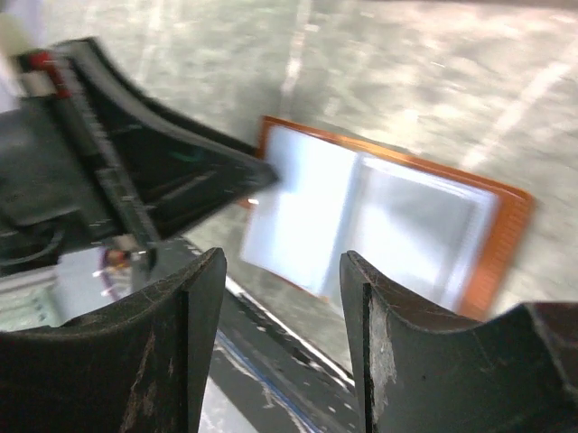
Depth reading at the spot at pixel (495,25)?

14.6cm

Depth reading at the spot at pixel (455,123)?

16.2cm

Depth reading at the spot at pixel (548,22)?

13.5cm

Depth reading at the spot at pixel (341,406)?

23.8cm

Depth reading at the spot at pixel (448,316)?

7.7cm

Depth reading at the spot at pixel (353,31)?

18.8cm

